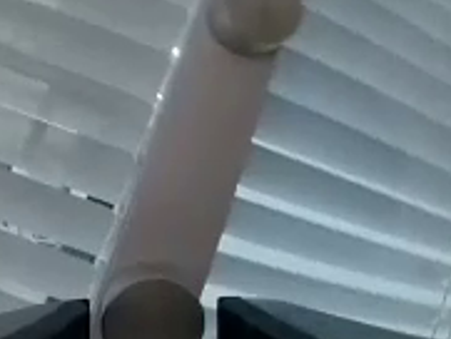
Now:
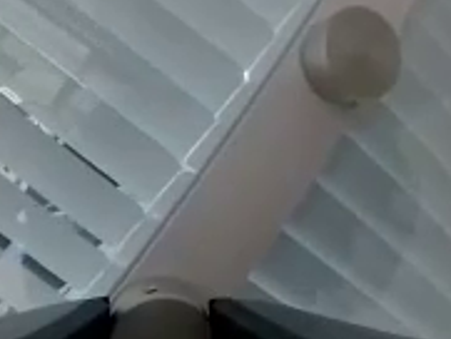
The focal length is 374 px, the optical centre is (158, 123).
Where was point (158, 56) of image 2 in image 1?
[110, 74]
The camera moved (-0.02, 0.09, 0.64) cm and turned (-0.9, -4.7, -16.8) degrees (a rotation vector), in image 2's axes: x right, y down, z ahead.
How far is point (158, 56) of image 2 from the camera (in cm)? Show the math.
In image 1: (110, 74)
Lens distortion: small
Without the rotation = (110, 74) rotated by (0.9, 4.7, 16.8) degrees = (157, 61)
Parallax in y = 61 − 56 = 5 px, too small to triangulate
Estimated depth ≈ 13.7 cm
